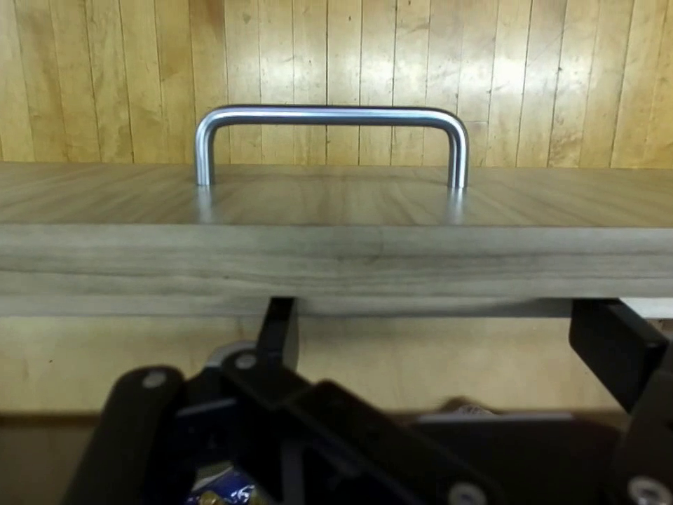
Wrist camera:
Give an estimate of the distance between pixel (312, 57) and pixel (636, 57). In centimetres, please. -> About 58.0 centimetres, straight-line.
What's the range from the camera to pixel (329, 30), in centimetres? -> It's 89.2 centimetres away.
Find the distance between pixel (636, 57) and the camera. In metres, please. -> Around 0.921 metres.
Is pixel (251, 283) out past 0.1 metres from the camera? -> Yes
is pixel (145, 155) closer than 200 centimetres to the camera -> Yes
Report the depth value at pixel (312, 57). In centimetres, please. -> Roughly 90.3 centimetres.
